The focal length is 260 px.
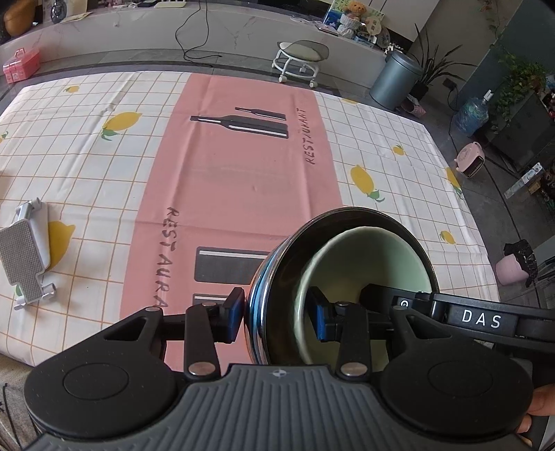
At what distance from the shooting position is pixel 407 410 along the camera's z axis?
42 millimetres

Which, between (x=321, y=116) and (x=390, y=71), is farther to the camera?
(x=390, y=71)

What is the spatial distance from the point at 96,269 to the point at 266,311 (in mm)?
249

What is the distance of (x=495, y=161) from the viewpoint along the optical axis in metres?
2.048

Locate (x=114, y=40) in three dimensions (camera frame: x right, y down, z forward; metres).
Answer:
(-1.069, -1.248, 1.077)

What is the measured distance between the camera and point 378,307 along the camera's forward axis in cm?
14.9

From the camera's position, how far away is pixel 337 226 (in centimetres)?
13.6

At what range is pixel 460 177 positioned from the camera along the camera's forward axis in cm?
146.0

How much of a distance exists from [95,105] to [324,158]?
459 millimetres

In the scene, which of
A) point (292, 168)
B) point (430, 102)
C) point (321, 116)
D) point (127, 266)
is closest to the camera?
point (127, 266)

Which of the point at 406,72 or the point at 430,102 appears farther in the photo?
the point at 430,102

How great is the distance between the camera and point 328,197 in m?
0.399

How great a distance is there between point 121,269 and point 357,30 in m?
1.950

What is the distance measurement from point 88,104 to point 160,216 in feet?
1.075

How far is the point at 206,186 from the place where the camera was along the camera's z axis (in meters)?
0.346

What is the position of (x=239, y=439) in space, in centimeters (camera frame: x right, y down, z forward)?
(-0.8, 4.0, 3.8)

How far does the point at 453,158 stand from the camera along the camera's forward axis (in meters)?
1.567
